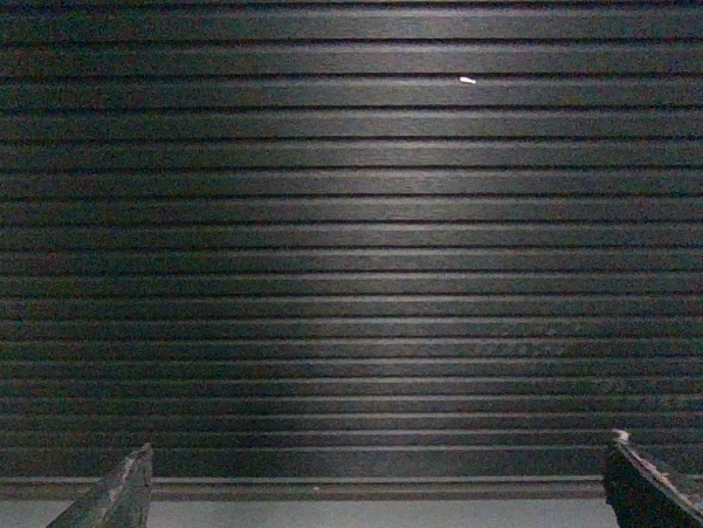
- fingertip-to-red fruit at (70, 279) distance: No red fruit in view.
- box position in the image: Not visible.
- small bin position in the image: Not found.
